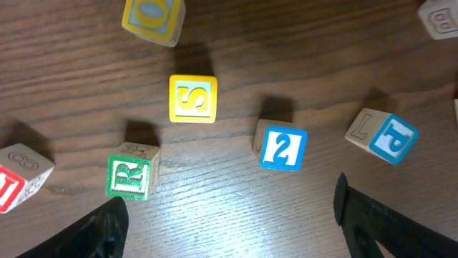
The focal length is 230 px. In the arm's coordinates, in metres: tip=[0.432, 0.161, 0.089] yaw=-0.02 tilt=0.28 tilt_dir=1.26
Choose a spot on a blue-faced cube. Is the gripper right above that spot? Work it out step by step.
Blue-faced cube: at (280, 140)
Going straight down, the gripper lands at: (217, 152)
Offset right in the image ≈ 0.043 m
Offset up in the image ≈ 0.017 m
Image right, in the arm's axes = (cos(yaw), sin(yaw)) = (cos(-0.02), sin(-0.02)) = (1.000, -0.020)
Image up, in the arm's axes = (-sin(yaw), cos(yaw)) = (0.020, 1.000)
Move = offset right × image right + offset up × image up = 0.043 × (1.000, -0.020) + 0.017 × (0.020, 1.000) = (0.043, 0.016) m
Target = tip + move = (0.432, 0.161) + (0.043, 0.016) = (0.475, 0.177) m
Distance to move = √(0.043² + 0.016²) = 0.046 m
Lined up (within 0.02 m)? 0.046 ≥ 0.02, so no
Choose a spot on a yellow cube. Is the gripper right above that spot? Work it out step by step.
Yellow cube: at (153, 17)
Going straight down, the gripper lands at: (217, 152)
Offset right in the image ≈ -0.039 m
Offset up in the image ≈ 0.092 m
Image right, in the arm's axes = (cos(yaw), sin(yaw)) = (cos(-0.02), sin(-0.02)) = (1.000, -0.020)
Image up, in the arm's axes = (-sin(yaw), cos(yaw)) = (0.020, 1.000)
Move = offset right × image right + offset up × image up = -0.039 × (1.000, -0.020) + 0.092 × (0.020, 1.000) = (-0.037, 0.093) m
Target = tip + move = (0.432, 0.161) + (-0.037, 0.093) = (0.395, 0.254) m
Distance to move = √((-0.037)² + 0.093²) = 0.100 m
Lined up (within 0.02 m)? 0.100 ≥ 0.02, so no
